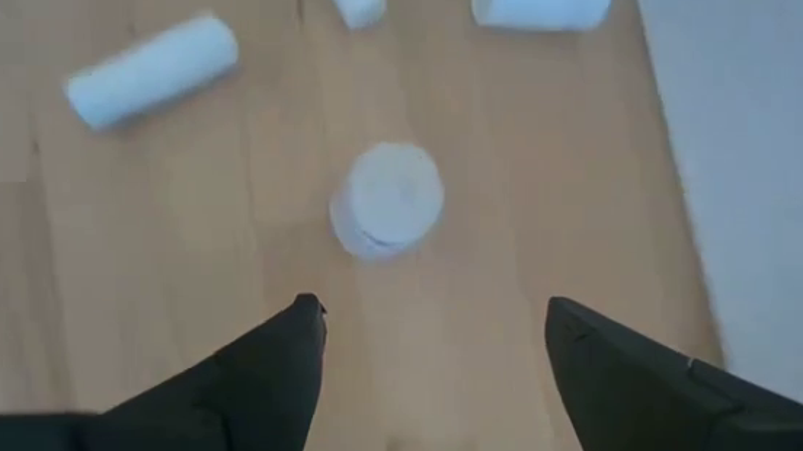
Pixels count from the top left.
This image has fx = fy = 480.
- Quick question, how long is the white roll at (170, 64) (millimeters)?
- Best guess, 81 mm.
